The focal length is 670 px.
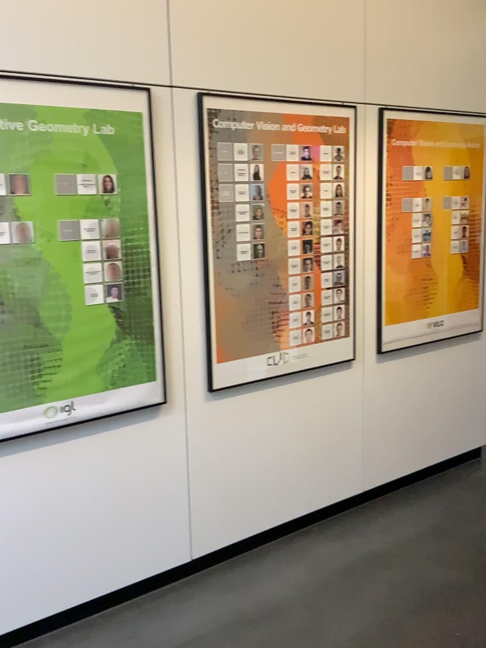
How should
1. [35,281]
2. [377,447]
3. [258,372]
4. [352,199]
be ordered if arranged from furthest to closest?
[377,447], [352,199], [258,372], [35,281]

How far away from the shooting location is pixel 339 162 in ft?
10.8

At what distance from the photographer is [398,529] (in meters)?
3.43

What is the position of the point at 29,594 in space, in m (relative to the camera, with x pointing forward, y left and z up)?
(2.64, 0.83, -1.05)

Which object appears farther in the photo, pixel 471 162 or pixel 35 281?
pixel 471 162

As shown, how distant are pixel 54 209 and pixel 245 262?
0.91m

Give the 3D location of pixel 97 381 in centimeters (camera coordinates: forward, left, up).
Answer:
(266, 57, -23)

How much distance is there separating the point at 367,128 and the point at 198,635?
2.47 m

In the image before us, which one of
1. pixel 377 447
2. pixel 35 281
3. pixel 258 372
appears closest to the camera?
pixel 35 281

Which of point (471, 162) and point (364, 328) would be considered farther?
point (471, 162)

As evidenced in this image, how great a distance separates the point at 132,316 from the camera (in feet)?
8.88

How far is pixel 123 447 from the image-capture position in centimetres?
280

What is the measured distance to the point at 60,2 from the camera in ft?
7.83

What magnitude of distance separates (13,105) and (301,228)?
1.42 m

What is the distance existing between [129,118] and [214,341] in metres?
1.01

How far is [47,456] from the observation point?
2605mm

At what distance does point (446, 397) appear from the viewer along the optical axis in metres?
4.08

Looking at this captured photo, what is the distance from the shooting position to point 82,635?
2668 millimetres

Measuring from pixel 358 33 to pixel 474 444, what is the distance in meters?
2.60

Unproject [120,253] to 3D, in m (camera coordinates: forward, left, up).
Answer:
(2.64, 0.48, 0.28)

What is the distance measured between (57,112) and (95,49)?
0.96ft

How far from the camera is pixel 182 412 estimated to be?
2.96 m

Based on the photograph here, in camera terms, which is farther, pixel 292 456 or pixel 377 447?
pixel 377 447
